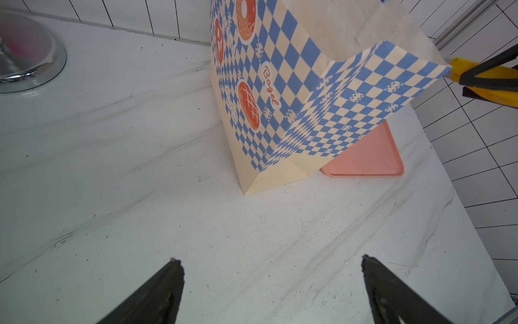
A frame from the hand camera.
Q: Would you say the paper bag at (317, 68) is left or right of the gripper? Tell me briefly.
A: Right, no doubt.
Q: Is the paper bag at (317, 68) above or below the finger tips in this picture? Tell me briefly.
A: The paper bag at (317, 68) appears above the finger tips in the picture.
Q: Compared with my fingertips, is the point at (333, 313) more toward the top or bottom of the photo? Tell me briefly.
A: The point at (333, 313) is nearer the bottom of the photo than the fingertips.
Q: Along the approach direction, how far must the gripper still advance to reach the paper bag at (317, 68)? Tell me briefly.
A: Something like 53mm.
